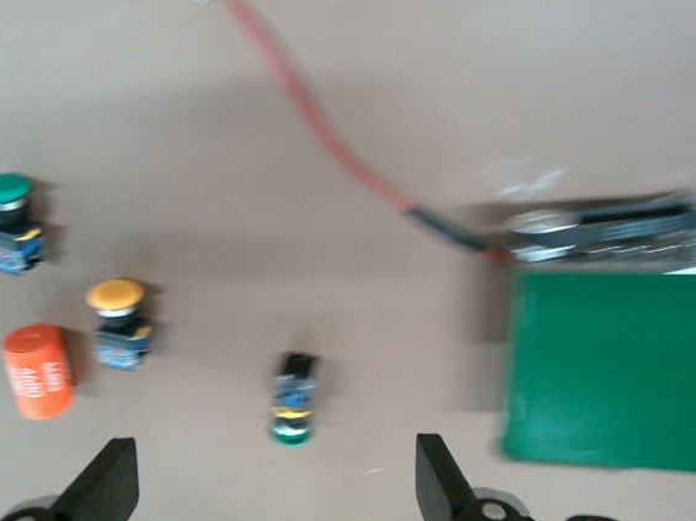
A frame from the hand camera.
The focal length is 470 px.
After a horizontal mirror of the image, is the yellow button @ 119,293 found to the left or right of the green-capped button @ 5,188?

Left

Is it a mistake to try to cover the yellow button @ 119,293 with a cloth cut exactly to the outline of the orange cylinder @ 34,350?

No

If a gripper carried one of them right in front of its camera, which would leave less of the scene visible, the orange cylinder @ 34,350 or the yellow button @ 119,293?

The orange cylinder

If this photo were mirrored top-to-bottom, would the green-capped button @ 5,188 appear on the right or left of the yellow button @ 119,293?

Left

